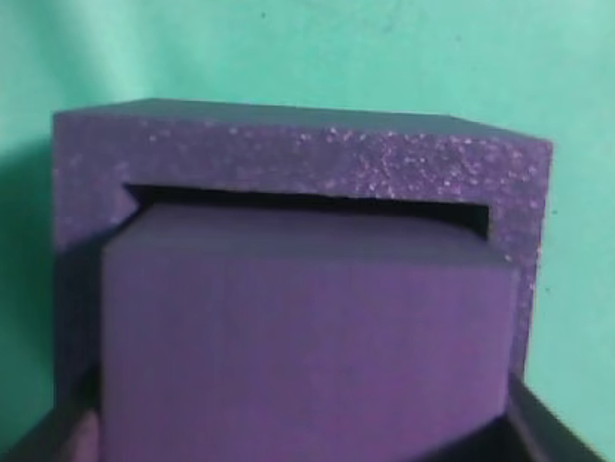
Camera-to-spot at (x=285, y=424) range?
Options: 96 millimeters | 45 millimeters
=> 96 millimeters
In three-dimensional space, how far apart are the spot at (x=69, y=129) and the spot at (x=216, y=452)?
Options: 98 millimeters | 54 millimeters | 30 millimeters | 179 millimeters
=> 54 millimeters
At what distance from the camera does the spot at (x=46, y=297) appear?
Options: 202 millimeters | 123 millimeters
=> 202 millimeters
